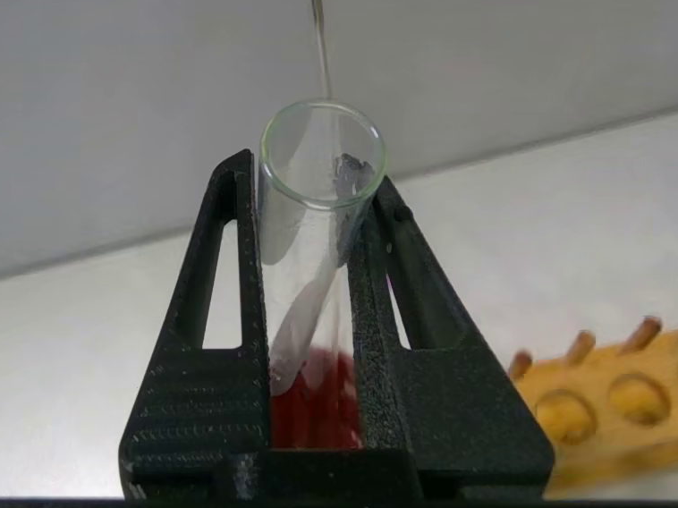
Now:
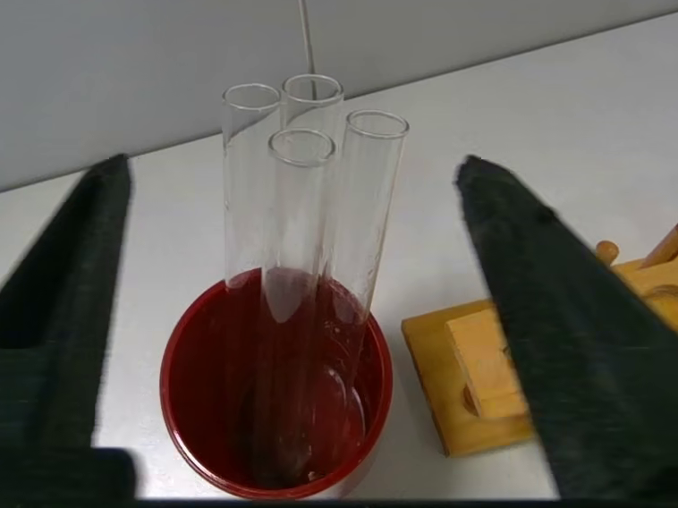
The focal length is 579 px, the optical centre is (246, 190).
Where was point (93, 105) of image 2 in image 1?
[149, 194]
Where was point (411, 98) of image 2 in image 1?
[425, 190]
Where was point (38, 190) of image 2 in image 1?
[95, 264]
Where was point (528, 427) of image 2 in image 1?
hidden
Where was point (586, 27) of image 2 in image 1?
[578, 130]
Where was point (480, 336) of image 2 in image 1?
hidden
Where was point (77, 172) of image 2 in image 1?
[129, 248]
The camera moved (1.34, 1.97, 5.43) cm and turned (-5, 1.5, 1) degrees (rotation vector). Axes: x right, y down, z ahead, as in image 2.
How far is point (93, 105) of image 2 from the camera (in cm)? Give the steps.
Match in image 1: (149, 194)
Lens distortion: small
Without the rotation = (149, 194) rotated by (5, -1.5, -1) degrees = (133, 145)
Shift in x = 133 - 93 = 40 px
Pixels from centre = 133 - 246 = -113 px
Depth = (focal length × move right - pixels from centre × move ahead) / shift = (579 × 1.34 - (-113) × 5.43) / 40 = (775.86 - (-613.59)) / 40 = 1389.45 / 40 = 34.7 cm
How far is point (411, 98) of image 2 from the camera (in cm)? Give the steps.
Match in image 1: (425, 190)
Lens distortion: small
Without the rotation = (425, 190) rotated by (5, -1.5, -1) degrees = (409, 137)
Shift in y = 137 - 98 = 39 px
Pixels from centre = 137 - 190 = -53 px
Depth = (focal length × move down - pixels from centre × move ahead) / shift = (579 × 1.97 - (-53) × 5.43) / 39 = (1140.63 - (-287.79)) / 39 = 1428.42 / 39 = 36.6 cm
